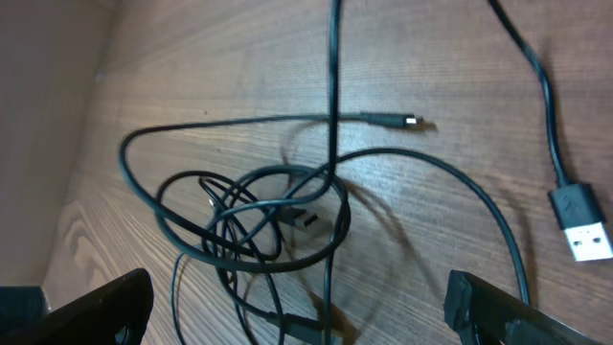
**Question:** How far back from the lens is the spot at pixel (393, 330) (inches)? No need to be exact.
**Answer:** It's about 7 in away.

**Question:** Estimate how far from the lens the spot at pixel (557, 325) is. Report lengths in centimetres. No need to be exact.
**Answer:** Roughly 6 cm.

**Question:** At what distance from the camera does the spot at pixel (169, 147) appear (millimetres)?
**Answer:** 392 mm or so.

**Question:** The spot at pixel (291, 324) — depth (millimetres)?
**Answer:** Maybe 198 mm.

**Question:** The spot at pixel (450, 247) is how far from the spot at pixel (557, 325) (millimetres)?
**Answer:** Estimated: 94 mm.

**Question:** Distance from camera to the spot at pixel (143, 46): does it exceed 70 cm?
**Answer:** no

